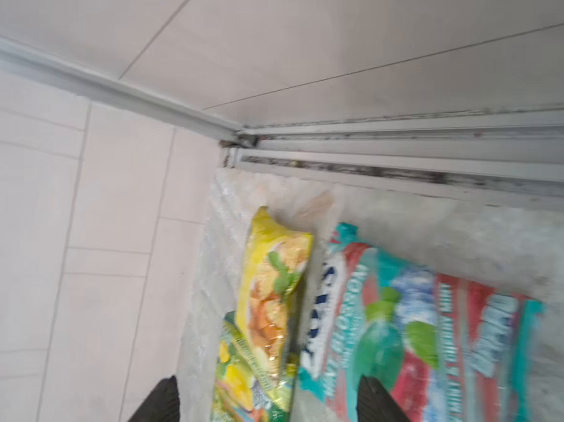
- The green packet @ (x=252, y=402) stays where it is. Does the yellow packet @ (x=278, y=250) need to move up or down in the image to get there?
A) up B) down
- B)
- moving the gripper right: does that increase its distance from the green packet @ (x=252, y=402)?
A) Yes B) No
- A)
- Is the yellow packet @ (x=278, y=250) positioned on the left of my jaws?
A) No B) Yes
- A)
